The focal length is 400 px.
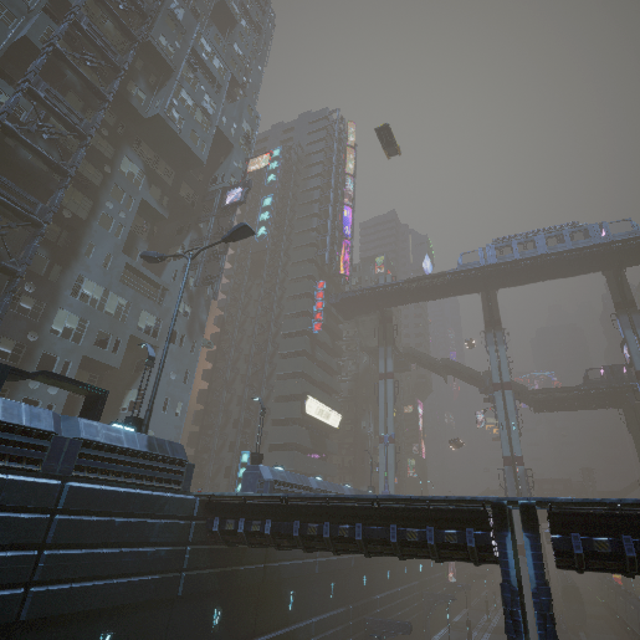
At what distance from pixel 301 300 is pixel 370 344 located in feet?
54.8

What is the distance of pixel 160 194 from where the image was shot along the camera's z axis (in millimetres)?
38311

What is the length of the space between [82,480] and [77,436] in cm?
147

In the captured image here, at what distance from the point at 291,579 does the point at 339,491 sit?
8.95 metres

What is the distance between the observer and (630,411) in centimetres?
5032

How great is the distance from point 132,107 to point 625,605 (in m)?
80.5

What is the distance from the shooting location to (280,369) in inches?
2107

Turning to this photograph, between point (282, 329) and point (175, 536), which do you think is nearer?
point (175, 536)

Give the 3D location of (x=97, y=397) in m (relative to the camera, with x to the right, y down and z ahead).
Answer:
(-9.71, 3.38, 18.14)

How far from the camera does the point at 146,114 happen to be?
3600cm

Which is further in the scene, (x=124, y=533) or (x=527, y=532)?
(x=124, y=533)

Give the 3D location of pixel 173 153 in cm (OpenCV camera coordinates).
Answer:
(-1397, -1604, 3904)

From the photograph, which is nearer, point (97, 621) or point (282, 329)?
point (97, 621)

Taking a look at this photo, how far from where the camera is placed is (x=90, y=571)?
13.5 m

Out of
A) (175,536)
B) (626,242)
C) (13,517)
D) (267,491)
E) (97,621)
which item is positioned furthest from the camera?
(626,242)

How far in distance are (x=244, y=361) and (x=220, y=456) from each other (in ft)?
43.1

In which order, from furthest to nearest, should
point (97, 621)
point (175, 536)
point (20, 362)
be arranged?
point (20, 362), point (175, 536), point (97, 621)

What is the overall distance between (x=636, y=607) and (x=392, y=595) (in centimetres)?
3465

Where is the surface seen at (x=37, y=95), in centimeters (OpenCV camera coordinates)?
(-1799, -1445, 2654)

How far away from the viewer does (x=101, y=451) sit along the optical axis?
583 inches

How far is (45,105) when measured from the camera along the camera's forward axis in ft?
88.7

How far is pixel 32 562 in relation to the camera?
12.1 metres

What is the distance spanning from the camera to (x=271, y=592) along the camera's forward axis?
21707 mm
